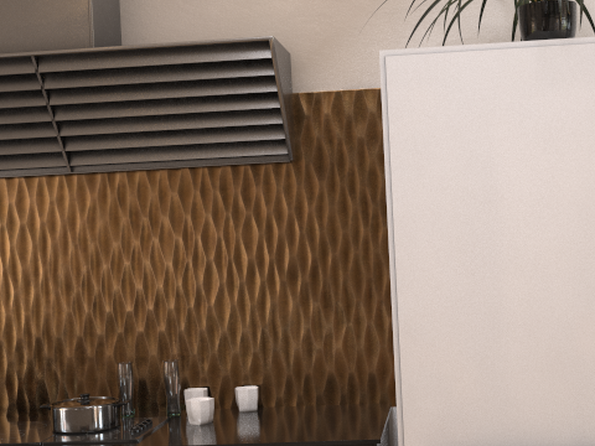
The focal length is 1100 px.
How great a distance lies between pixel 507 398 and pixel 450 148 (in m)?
0.68

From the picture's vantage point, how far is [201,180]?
3.80 metres

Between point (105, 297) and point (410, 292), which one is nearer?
point (410, 292)

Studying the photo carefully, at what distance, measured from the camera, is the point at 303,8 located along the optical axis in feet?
12.3

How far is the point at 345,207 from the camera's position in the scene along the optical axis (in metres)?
3.73

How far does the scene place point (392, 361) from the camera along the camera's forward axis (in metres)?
3.71

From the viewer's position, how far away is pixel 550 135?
2865 millimetres

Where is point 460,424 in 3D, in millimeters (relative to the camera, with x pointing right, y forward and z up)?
(435, 2901, -537)

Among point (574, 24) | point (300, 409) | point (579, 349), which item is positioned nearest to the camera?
point (579, 349)

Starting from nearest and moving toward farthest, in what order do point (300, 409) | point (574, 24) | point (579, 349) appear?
point (579, 349), point (574, 24), point (300, 409)

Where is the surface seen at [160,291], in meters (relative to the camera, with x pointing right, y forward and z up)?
(-0.47, 3.82, -0.24)

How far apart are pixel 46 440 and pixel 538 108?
1752mm

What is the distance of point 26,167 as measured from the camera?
380cm

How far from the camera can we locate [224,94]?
149 inches

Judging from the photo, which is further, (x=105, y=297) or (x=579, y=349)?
(x=105, y=297)

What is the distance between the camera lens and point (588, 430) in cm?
285

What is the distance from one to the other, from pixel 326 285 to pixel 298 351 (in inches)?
9.7

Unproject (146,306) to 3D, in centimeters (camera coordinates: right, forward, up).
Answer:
(-52, 382, -29)

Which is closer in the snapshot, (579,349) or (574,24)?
(579,349)

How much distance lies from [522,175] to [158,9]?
1.55 metres

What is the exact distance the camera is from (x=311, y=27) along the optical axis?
3.74 metres

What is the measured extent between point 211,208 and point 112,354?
2.02 feet

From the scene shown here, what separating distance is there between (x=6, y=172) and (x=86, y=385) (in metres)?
0.79
